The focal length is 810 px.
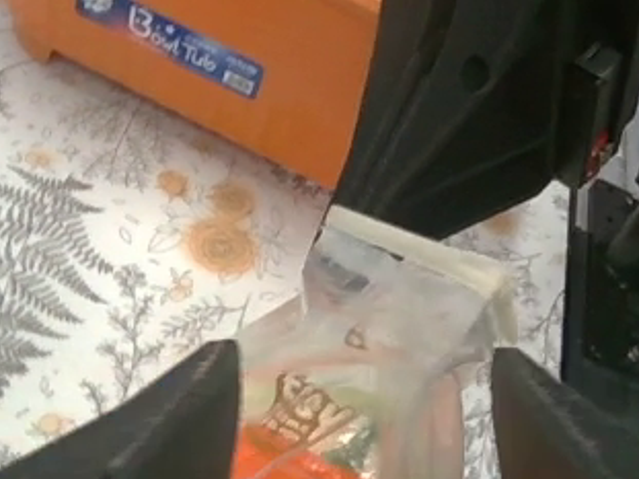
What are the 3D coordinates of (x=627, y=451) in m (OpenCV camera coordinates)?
(0.036, 0.025, 0.091)

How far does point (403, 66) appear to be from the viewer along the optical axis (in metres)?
0.213

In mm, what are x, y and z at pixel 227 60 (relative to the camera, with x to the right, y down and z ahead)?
(-54, -105, 482)

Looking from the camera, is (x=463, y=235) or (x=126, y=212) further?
(x=463, y=235)

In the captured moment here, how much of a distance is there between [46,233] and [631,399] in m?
0.385

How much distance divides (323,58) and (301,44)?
0.015 metres

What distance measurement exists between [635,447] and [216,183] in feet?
1.498

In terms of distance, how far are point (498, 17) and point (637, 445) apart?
125mm

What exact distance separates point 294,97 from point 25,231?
0.560ft

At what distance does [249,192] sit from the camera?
1.760ft

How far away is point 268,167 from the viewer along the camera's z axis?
55.8 cm

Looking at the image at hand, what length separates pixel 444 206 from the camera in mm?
239

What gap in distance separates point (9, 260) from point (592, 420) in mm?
397

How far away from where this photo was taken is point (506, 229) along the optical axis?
60.1 cm

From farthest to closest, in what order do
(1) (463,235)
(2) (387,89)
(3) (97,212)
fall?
1. (1) (463,235)
2. (3) (97,212)
3. (2) (387,89)

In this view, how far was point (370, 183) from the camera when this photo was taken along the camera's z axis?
222 millimetres

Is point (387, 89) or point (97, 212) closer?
point (387, 89)

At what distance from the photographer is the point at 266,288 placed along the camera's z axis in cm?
48.9

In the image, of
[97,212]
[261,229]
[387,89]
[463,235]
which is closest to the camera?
[387,89]

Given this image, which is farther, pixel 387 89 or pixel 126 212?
pixel 126 212

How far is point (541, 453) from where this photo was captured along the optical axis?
0.347ft

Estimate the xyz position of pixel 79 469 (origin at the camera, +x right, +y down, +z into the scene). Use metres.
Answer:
(-0.026, 0.025, 0.087)

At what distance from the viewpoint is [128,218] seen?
1.603ft
